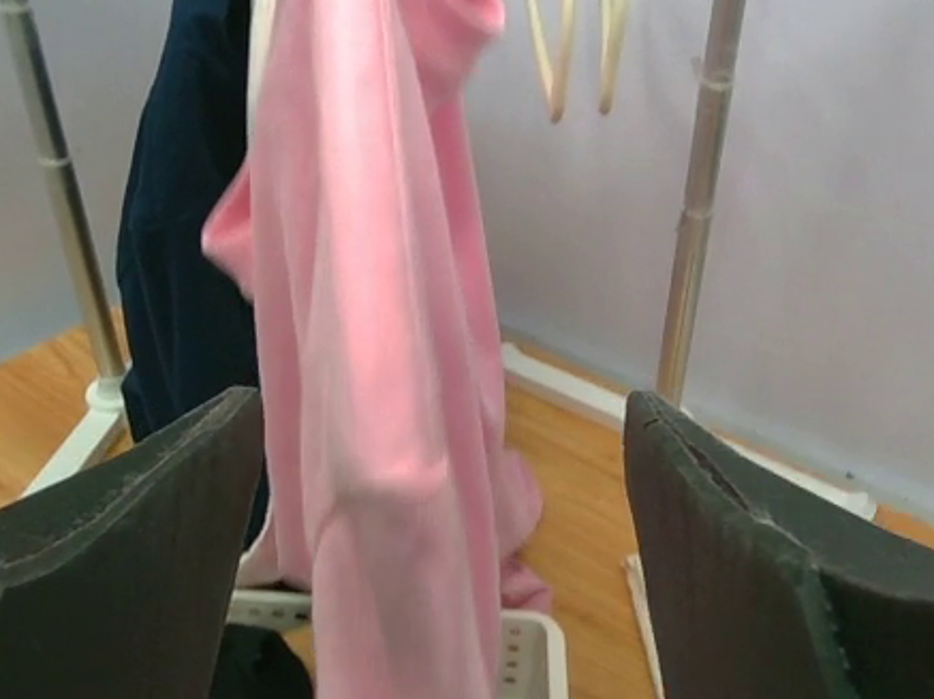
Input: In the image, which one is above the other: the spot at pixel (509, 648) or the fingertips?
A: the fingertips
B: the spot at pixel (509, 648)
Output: A
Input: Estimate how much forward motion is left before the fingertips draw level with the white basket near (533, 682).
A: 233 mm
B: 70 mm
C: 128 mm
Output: B
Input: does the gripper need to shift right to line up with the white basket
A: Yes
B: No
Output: A
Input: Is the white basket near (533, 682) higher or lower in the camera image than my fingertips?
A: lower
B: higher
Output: A
